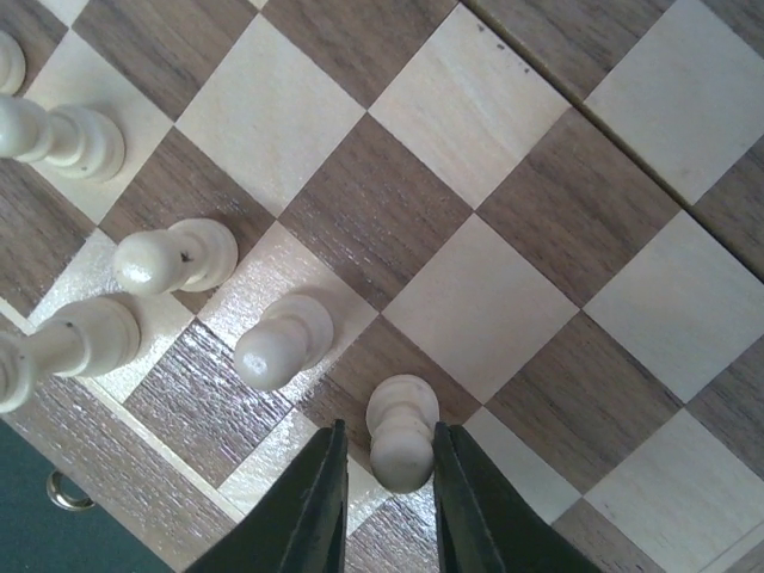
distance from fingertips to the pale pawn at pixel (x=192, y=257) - 0.054 m
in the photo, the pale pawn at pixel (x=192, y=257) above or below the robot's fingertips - above
